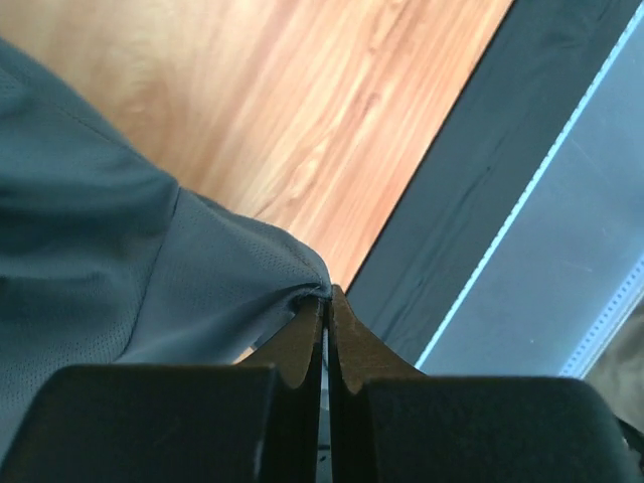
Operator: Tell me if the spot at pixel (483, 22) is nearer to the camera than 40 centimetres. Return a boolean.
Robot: true
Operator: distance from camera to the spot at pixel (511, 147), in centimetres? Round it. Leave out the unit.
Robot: 29
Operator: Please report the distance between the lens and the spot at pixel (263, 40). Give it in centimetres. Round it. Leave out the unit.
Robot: 18
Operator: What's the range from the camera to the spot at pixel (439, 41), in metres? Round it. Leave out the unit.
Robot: 0.23
